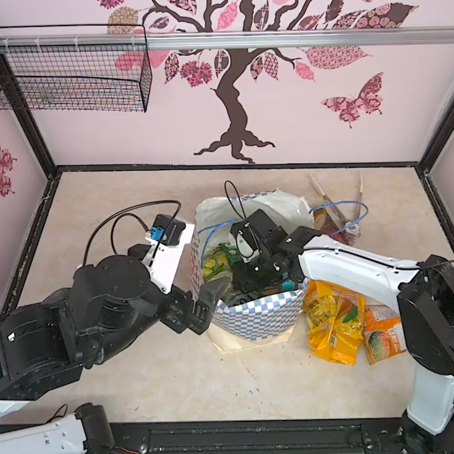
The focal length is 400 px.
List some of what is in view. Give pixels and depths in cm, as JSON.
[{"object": "black wire mesh basket", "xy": [72, 64], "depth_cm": 95.7}]
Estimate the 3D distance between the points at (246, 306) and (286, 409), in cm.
28.0
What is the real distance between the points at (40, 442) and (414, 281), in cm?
58.1
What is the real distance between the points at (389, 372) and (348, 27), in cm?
79.3
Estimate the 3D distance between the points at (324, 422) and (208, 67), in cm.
86.4
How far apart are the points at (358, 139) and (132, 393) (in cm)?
93.4
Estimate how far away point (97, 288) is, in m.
0.376
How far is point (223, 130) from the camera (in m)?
1.189
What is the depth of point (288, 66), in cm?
103.2
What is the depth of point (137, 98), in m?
0.865
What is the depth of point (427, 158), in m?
1.227
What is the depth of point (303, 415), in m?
0.803
